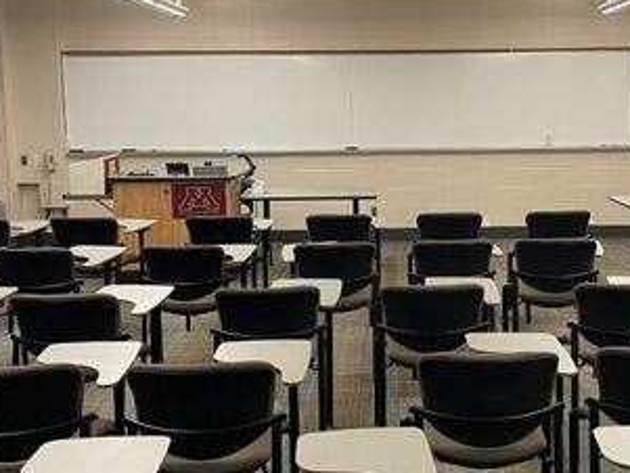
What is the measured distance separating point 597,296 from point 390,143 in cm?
806

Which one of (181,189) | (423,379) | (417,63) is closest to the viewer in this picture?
(423,379)

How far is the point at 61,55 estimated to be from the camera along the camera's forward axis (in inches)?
493

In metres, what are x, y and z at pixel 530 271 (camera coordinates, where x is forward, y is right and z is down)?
(6.23, 1.33, 0.21)

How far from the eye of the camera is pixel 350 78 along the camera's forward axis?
40.8ft

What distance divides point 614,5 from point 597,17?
137 centimetres

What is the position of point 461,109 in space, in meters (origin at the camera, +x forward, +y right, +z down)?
(12.42, 1.79, -1.55)

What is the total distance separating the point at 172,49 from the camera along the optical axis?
12466 millimetres

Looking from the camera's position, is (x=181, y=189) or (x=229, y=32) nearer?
(x=181, y=189)

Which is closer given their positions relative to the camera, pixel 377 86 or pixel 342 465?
pixel 342 465

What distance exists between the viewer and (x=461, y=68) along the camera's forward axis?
12.4 meters

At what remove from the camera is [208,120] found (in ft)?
41.3

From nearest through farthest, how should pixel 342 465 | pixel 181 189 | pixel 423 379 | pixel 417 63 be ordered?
pixel 342 465
pixel 423 379
pixel 181 189
pixel 417 63

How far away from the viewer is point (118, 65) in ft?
41.1

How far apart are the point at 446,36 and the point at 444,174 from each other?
167cm

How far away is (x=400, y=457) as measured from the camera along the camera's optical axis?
270 cm

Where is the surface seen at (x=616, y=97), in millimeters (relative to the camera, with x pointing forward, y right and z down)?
(12246, 3682, -1705)

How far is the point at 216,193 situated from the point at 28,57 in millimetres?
4260

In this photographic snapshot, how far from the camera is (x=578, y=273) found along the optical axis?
6.19m

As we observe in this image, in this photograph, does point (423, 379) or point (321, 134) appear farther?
point (321, 134)

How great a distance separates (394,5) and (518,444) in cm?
944

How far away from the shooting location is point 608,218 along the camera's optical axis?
12.5 meters

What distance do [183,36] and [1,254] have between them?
6609mm
